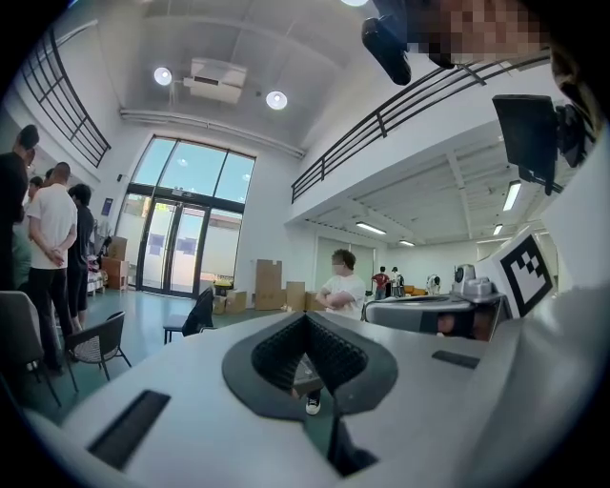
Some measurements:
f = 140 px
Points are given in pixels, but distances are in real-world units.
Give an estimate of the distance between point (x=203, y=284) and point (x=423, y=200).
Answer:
about 5.43 m
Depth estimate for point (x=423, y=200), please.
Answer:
about 2.27 m
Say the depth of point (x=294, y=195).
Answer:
about 4.30 m
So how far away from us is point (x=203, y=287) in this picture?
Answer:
about 3.22 m
